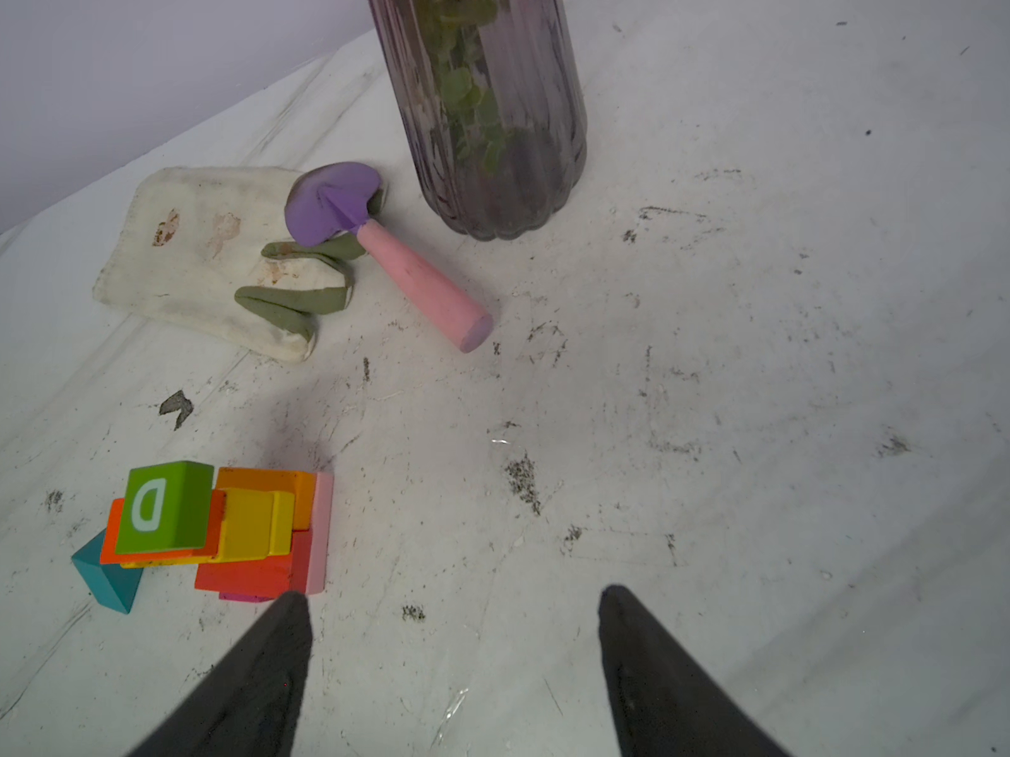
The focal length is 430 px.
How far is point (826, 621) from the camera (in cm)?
16.8
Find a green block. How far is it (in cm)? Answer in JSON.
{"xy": [167, 500], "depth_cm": 16.0}
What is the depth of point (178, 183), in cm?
37.2
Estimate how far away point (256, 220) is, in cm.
33.3
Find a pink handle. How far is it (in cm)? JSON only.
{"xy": [453, 311], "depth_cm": 23.4}
